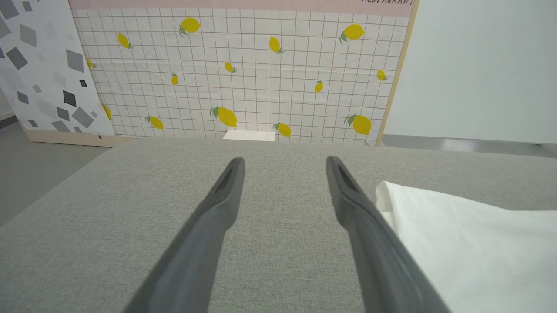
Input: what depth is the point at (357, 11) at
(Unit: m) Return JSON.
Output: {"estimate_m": 0.74}
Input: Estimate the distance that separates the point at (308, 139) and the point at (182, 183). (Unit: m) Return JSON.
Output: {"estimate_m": 0.73}
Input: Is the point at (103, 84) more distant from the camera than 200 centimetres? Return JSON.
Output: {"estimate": false}
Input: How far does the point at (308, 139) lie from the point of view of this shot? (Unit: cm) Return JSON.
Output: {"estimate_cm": 99}
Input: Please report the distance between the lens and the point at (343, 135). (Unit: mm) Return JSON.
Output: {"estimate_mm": 981}
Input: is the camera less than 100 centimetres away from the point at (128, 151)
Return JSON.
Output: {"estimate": true}
